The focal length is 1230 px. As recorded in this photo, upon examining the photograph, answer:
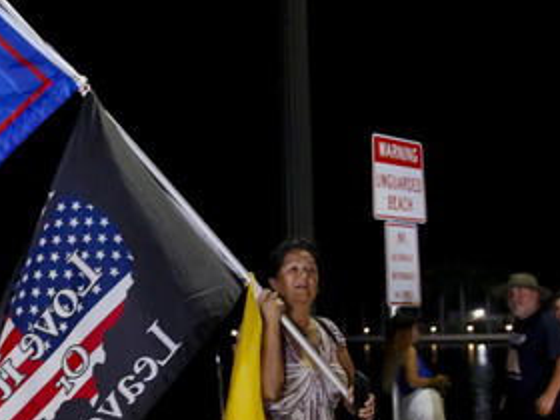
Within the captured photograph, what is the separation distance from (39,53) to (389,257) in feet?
21.0

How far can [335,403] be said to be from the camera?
5.21 meters

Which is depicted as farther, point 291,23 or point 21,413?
point 291,23

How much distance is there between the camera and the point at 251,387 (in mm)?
4741

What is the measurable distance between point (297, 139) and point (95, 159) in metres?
4.63

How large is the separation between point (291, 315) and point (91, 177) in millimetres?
1191

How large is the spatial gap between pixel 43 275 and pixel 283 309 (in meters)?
1.02

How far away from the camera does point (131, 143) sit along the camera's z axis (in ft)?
15.1

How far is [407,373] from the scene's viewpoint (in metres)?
10.4

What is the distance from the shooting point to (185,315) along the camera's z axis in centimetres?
443

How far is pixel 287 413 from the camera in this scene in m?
4.99

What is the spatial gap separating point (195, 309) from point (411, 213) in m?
6.54

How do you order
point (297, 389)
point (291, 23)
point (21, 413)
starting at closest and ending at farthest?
1. point (21, 413)
2. point (297, 389)
3. point (291, 23)

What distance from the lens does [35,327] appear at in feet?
14.3

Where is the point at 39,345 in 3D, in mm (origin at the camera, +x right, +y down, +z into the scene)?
(-855, 479, 4334)

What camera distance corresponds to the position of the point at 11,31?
4.57 meters

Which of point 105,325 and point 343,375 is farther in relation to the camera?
point 343,375

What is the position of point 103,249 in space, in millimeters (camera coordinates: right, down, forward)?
(-644, 142, 4465)

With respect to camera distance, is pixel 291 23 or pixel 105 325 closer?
pixel 105 325

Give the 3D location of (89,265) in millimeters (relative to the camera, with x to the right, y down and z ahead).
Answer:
(-692, 200, 4445)

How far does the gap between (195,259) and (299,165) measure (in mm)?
4496

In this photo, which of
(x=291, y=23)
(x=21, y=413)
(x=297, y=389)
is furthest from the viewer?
(x=291, y=23)

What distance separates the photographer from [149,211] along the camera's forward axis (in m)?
4.55
